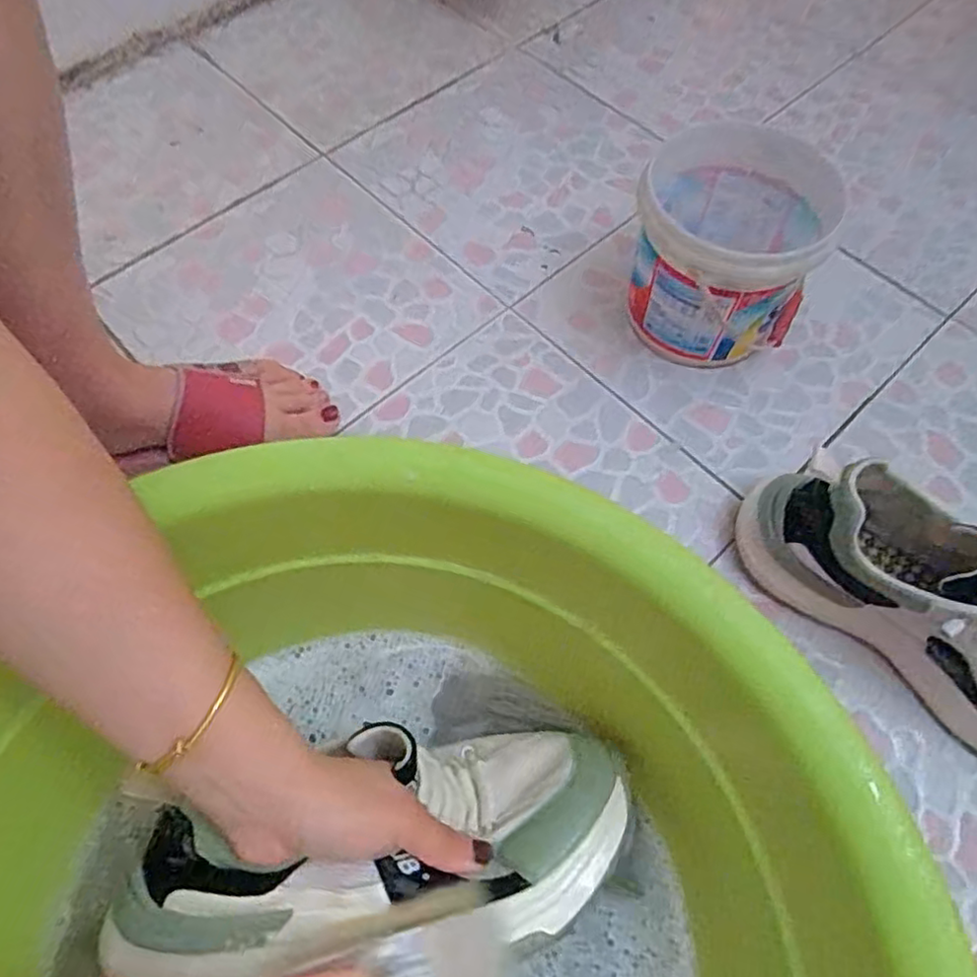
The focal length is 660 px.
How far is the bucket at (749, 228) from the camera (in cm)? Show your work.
Opposite edges: (734, 121), (732, 363)
True size ~ 20.5 cm
Apparent size = sqrt((734 - 732)**2 + (363 - 121)**2) = 242 px
Depth = focal length * true size / apparent size = 660 * 20.5 / 242 = 55.9 cm
